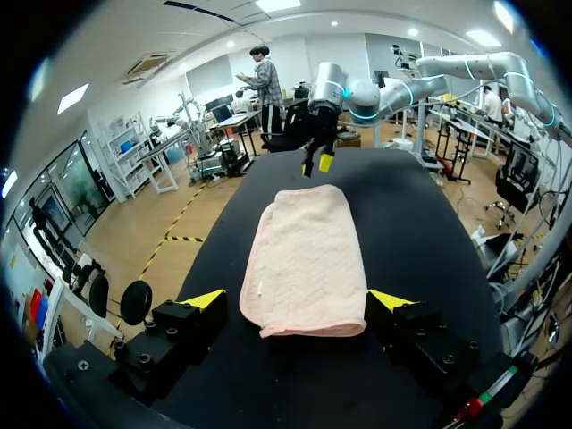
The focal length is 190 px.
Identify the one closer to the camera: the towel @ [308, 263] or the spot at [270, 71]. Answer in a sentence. Looking at the towel @ [308, 263] and the spot at [270, 71], what sits nearer the lens is the towel @ [308, 263].
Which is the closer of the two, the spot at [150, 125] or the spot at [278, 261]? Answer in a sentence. In the depth comparison of the spot at [150, 125] and the spot at [278, 261], the closer one is the spot at [278, 261].
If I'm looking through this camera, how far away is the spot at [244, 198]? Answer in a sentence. In this image, the depth of the spot at [244, 198] is roughly 56.0 centimeters.
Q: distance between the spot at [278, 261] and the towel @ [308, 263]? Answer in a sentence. Taking depth into account, the spot at [278, 261] and the towel @ [308, 263] are 6.1 centimeters apart.
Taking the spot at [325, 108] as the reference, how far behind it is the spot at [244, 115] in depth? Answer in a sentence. Compared with the spot at [325, 108], the spot at [244, 115] is farther from the lens by 169.2 centimeters.
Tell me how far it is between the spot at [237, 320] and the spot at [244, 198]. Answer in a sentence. The spot at [244, 198] lies at a distance from the spot at [237, 320] of about 37.0 centimeters.
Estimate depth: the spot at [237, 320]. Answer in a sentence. Looking through the camera, the spot at [237, 320] is about 28.3 centimeters away.
